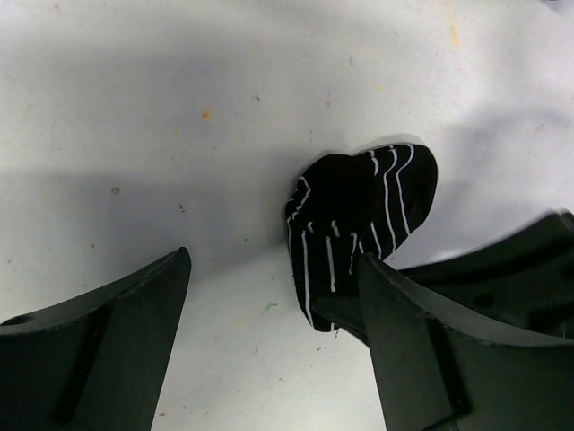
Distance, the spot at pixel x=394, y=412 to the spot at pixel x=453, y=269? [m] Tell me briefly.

Straight-line distance, the spot at pixel x=394, y=412 to the spot at pixel x=453, y=269: 0.093 metres.

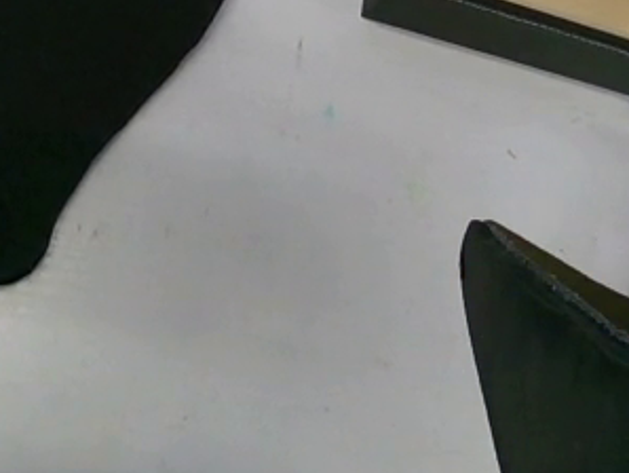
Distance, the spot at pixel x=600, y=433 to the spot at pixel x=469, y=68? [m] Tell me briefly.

Straight-line distance, the spot at pixel x=600, y=433 to the spot at pixel x=469, y=68: 0.363 metres.

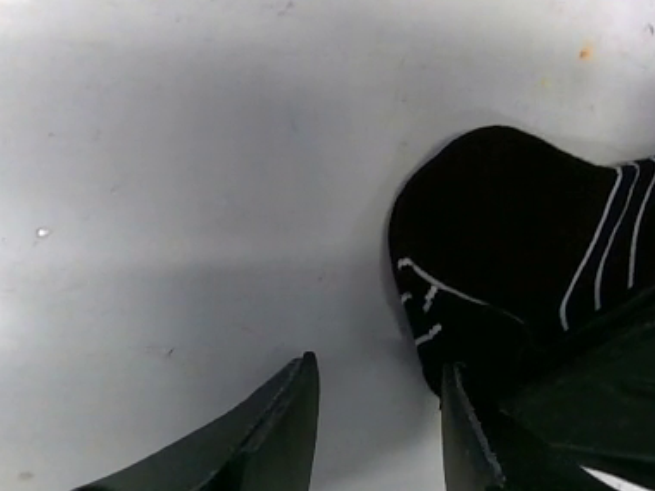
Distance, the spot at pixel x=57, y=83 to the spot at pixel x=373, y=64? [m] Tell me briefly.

Straight-line distance, the spot at pixel x=57, y=83 to the spot at pixel x=373, y=64: 0.060 metres.

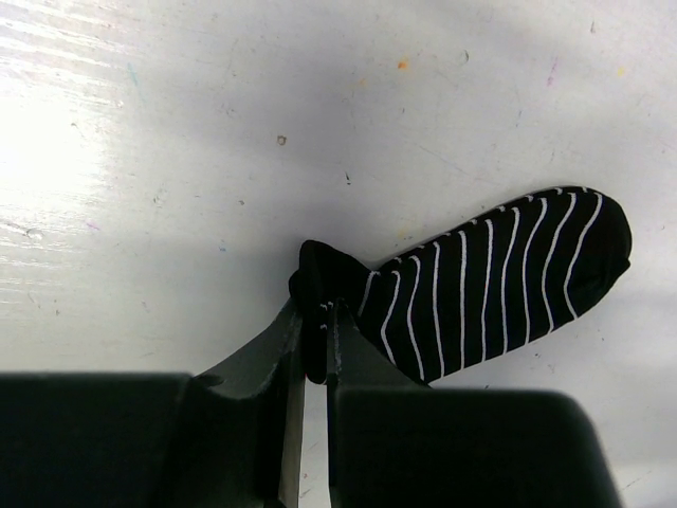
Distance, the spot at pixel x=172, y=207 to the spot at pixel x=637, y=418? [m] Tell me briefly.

Straight-line distance, the spot at pixel x=172, y=207 to the spot at pixel x=637, y=418: 0.344 metres.

